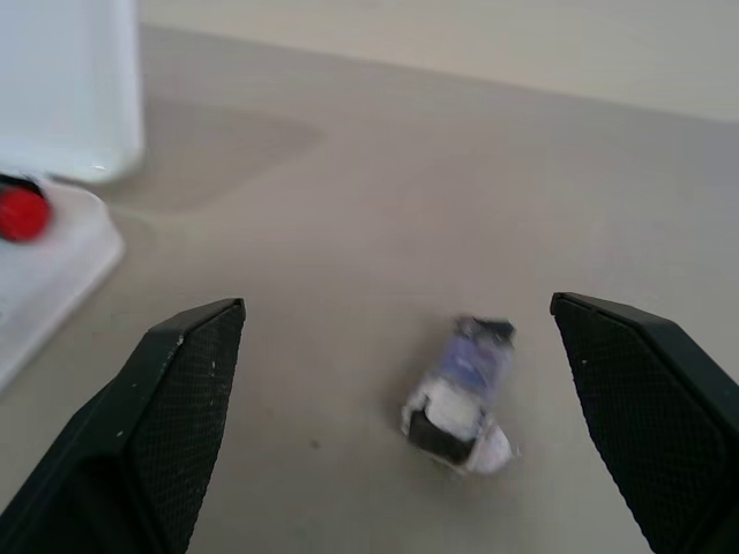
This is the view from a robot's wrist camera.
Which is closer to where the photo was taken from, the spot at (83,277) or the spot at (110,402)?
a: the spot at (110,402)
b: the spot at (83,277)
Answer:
a
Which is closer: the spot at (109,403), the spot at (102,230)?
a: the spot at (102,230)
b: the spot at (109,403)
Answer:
b
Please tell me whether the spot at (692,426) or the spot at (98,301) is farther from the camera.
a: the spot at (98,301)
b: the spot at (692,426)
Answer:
a
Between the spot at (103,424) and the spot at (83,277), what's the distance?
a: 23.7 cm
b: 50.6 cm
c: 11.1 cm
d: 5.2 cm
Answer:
c
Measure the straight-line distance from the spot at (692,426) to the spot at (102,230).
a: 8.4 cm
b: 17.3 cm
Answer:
b
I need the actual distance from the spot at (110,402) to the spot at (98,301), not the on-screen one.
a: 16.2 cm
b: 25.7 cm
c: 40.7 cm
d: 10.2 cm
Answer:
d
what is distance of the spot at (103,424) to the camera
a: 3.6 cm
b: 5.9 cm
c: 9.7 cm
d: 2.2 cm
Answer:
b
